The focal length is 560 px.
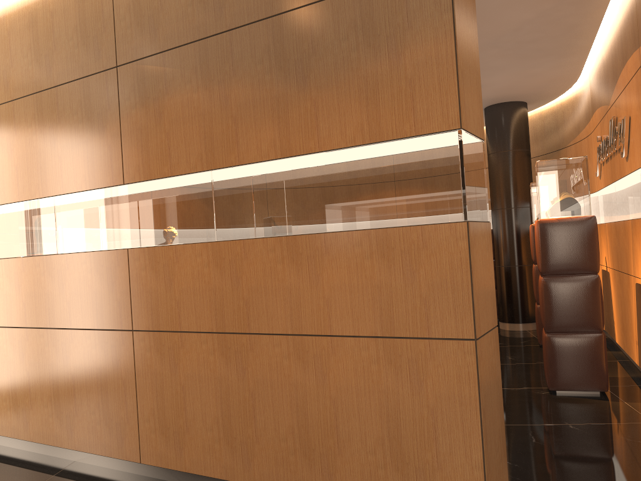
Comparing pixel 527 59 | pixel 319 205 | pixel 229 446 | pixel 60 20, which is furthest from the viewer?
pixel 527 59

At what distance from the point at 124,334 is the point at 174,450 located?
78 centimetres

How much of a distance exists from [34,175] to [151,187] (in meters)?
1.18

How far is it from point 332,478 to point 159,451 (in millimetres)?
1202

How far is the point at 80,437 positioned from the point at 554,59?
5.96 meters

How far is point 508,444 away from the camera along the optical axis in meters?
3.65

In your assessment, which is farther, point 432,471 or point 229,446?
point 229,446

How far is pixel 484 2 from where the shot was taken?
4595 millimetres

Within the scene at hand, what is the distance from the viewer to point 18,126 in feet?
13.2

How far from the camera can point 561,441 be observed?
3.65 m

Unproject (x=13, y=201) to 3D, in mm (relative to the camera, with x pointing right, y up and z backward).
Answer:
(-2261, 288, -4088)

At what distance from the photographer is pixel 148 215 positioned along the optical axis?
3.39 m

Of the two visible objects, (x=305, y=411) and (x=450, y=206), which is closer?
(x=450, y=206)

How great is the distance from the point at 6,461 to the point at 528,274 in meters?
6.70

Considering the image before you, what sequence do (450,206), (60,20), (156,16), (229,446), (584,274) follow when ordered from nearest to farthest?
(450,206) → (229,446) → (156,16) → (60,20) → (584,274)

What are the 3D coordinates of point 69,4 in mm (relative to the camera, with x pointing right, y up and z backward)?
(-1685, 1585, -3723)

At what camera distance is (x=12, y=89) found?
406cm

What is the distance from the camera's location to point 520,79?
22.8ft

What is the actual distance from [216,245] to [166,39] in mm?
1275

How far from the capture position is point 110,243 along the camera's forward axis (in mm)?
3573

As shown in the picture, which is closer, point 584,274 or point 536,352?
point 584,274

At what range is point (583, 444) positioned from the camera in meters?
3.58

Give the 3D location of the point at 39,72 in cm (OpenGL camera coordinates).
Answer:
(-197, 118, -390)
